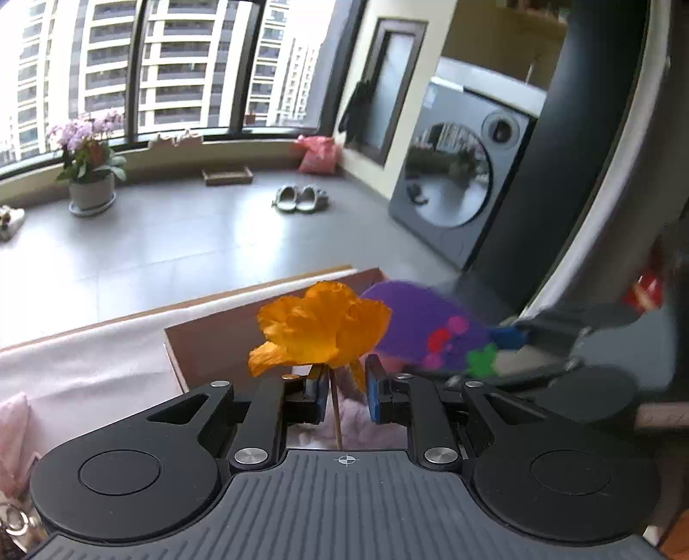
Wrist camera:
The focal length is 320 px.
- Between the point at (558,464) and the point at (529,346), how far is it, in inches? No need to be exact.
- About 8 inches
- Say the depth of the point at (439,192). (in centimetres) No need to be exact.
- About 155 centimetres
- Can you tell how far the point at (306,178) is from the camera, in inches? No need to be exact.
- About 80 inches
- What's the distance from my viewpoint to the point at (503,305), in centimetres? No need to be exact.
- About 141 centimetres
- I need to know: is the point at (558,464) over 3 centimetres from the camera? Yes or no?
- Yes
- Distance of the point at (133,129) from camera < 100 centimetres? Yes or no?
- No
